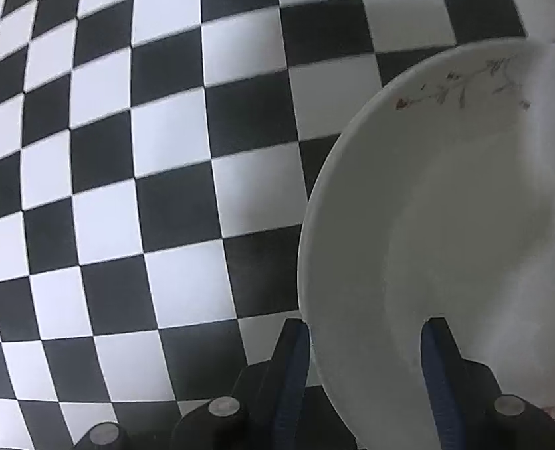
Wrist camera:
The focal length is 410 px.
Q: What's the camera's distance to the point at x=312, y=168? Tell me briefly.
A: About 183 mm from the camera.
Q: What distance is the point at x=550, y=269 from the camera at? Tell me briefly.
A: Roughly 140 mm.
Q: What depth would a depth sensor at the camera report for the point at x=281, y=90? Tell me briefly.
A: Looks like 187 mm.
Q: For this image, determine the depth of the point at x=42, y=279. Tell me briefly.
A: Somewhere near 205 mm.
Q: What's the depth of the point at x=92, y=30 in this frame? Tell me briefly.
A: 208 mm from the camera.
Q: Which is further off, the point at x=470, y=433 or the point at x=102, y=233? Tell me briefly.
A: The point at x=102, y=233 is farther.
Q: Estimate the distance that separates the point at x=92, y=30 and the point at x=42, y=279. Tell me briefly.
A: Roughly 146 mm in a straight line.
